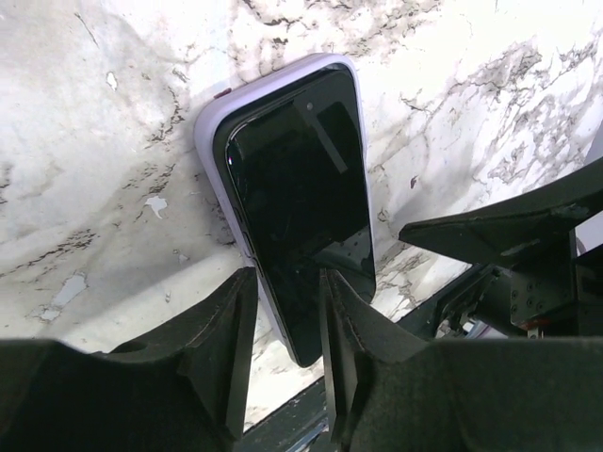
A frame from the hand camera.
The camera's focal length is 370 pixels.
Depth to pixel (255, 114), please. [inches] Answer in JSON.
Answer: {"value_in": 5.0}
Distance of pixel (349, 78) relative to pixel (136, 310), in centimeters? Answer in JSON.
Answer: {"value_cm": 12.6}
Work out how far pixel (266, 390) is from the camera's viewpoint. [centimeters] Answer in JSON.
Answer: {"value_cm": 23.6}
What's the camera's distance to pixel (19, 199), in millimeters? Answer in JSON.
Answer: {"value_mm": 107}
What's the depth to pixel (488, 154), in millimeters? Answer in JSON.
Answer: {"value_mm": 310}
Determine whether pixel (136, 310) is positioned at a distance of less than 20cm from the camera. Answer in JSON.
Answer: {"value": true}
